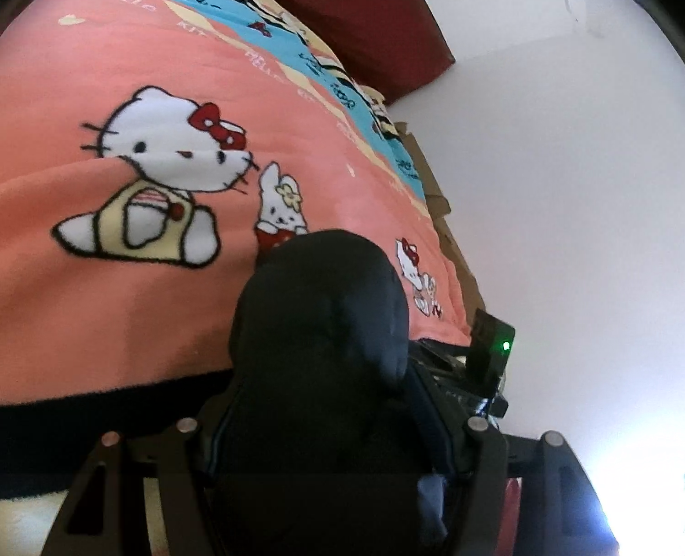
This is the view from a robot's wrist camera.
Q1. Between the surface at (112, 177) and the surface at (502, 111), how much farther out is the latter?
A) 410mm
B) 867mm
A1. B

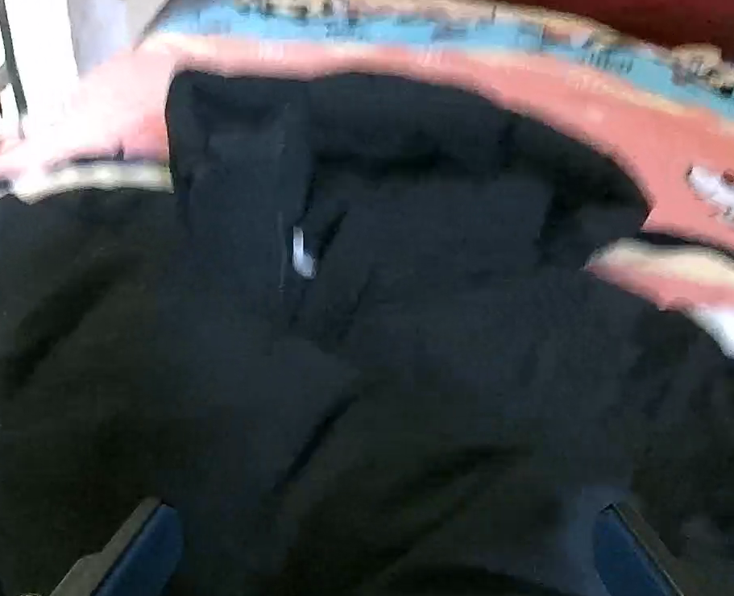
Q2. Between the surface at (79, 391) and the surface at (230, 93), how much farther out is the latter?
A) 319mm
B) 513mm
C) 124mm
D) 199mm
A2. D

